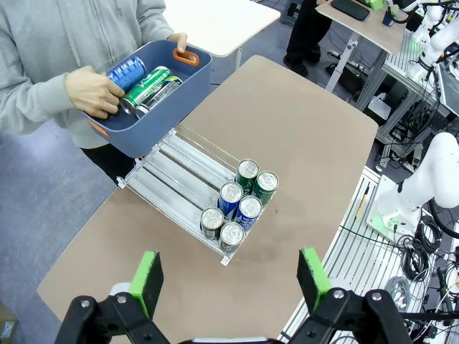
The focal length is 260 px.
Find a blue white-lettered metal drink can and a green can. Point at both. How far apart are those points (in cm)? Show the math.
Blue white-lettered metal drink can: pixel (249, 209), depth ≈ 56.3 cm
Green can: pixel (150, 85), depth ≈ 53.5 cm
Offset in the image plane ≈ 35.1 cm
Depth offset = 56.3 − 53.5 = 2.8 cm
Distance = √(offset in the image plane² + depth offset²) = √(35.1² + 2.8²) = 35.2 cm
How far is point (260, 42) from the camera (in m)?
2.550
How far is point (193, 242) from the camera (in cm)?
65.7
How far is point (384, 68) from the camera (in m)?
1.412
